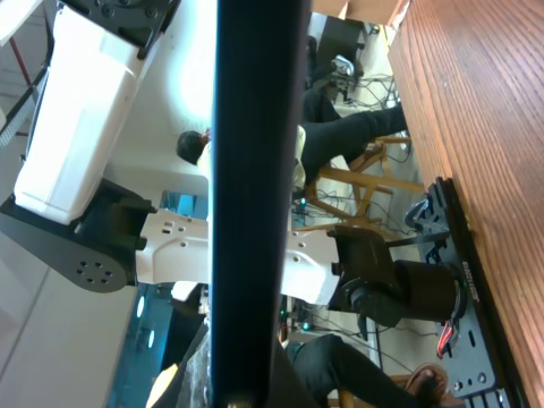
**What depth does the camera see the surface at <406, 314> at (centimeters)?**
37.4cm

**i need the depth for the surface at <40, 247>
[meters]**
0.305m

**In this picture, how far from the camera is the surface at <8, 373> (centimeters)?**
322.5cm

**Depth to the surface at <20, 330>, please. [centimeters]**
338.5cm

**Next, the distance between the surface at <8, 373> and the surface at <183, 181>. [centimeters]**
247.0cm

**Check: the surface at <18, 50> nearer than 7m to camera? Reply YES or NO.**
YES

